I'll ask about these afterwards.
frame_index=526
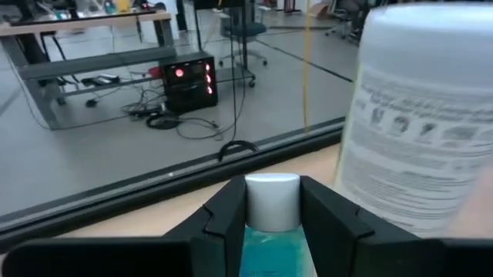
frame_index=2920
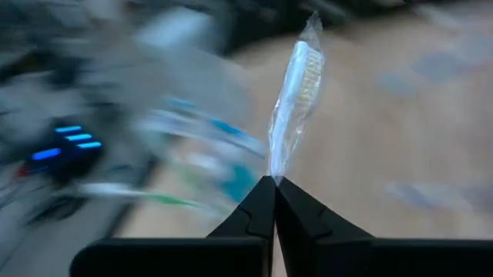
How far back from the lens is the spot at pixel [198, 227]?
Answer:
About 0.39 metres.
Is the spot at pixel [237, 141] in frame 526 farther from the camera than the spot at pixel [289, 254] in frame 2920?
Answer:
Yes.
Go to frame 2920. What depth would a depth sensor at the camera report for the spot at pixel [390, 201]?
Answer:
About 0.30 metres.
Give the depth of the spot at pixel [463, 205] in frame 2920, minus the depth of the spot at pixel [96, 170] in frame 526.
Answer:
-1.44 metres.
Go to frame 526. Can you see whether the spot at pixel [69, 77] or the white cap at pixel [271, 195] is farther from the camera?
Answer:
The spot at pixel [69, 77].
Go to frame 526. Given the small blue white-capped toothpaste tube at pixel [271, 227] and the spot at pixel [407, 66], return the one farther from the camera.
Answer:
The spot at pixel [407, 66].
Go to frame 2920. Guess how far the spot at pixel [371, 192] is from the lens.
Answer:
About 0.32 metres.
